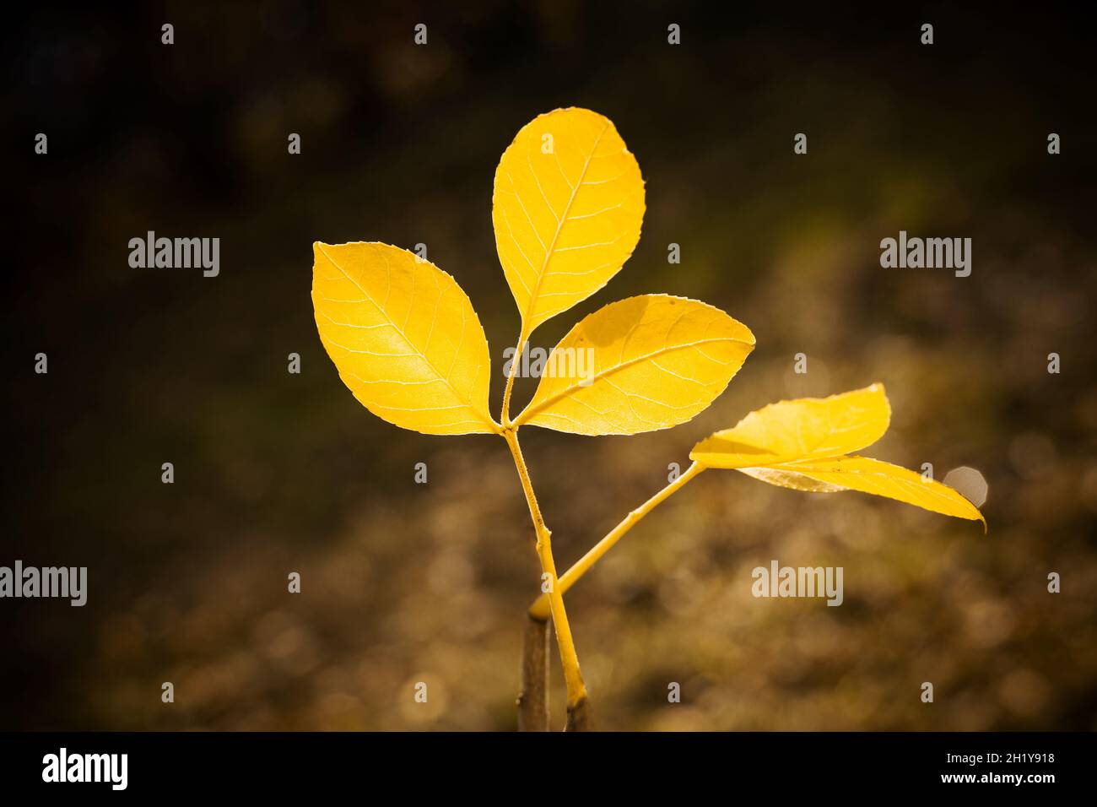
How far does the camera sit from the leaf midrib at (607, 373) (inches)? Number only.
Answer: 9.0
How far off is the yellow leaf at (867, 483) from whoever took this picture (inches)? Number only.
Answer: 8.7
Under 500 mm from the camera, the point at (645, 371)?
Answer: Yes
